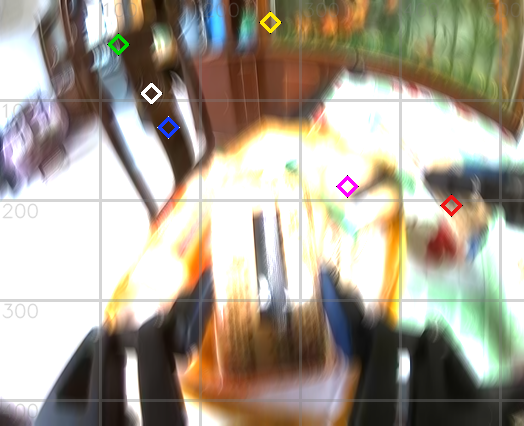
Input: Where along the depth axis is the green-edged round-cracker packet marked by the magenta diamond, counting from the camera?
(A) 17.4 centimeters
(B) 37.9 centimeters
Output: (A)
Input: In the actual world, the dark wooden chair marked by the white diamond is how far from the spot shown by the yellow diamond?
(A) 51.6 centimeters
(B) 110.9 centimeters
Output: (B)
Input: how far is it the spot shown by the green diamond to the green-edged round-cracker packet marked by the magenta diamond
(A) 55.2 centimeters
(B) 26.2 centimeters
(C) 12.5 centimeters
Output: (A)
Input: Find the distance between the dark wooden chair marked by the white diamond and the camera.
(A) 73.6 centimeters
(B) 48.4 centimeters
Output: (B)
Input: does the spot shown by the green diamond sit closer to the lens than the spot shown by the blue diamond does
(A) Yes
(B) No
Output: (A)
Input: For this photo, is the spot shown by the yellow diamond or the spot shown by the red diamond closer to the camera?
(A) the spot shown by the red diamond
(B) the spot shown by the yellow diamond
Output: (A)
